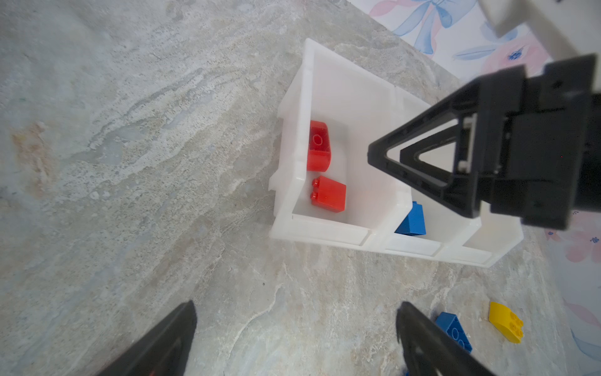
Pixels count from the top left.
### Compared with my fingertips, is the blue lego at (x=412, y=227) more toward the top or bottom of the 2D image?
top

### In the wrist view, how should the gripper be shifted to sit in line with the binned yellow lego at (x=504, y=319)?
right: 34.0 cm, down: 23.6 cm

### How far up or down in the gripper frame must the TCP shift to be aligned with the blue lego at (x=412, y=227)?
down: 7.2 cm

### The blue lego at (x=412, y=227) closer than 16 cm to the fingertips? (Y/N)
N

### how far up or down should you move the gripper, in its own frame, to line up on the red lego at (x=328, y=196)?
down: 2.9 cm

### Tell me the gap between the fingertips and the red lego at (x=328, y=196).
16.8 cm

